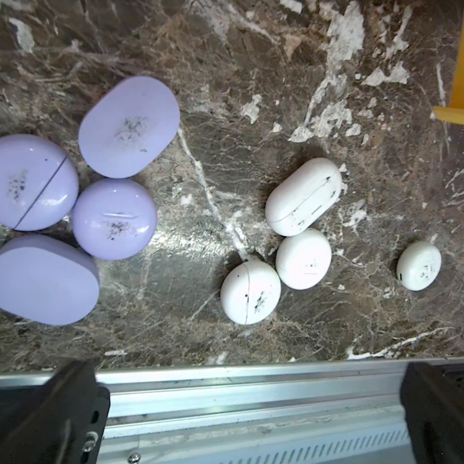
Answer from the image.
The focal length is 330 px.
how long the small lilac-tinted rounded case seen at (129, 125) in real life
2.3 in

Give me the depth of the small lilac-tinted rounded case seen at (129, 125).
7.0 in

